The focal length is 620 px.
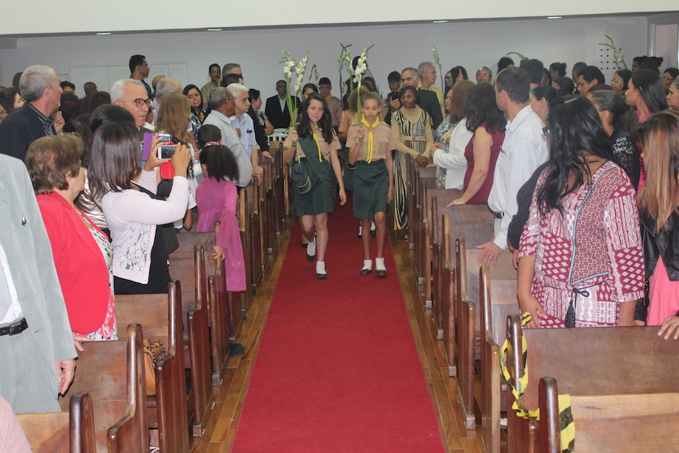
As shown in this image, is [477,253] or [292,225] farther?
[292,225]

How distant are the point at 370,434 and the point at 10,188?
1979 mm

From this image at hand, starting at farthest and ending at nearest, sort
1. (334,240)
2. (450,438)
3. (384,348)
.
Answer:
(334,240) > (384,348) > (450,438)

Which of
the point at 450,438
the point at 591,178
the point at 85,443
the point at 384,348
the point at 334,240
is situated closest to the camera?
the point at 85,443

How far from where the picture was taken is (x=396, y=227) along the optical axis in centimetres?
681

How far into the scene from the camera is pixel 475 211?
12.9ft

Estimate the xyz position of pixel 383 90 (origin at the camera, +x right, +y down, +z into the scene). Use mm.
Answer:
(774, -2385, 10836)

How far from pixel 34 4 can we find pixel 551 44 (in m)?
7.94

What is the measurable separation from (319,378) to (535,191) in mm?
1823

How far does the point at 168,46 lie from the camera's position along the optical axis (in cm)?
1070

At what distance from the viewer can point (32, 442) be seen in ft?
5.19

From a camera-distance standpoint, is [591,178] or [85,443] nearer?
[85,443]

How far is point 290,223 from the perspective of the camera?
738cm

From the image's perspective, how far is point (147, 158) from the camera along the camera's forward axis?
3.11 m

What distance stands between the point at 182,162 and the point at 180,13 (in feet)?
17.7

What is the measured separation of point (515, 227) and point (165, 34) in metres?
9.54

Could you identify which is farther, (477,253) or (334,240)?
(334,240)

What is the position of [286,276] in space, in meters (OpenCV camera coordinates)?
(-0.47, 0.45, 5.54)

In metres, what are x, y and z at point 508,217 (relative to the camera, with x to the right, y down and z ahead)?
(0.85, -0.04, 3.12)

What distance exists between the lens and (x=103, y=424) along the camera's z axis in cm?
205

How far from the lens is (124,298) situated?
2.57 m

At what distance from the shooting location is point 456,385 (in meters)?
3.47

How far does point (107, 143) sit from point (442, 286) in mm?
2249
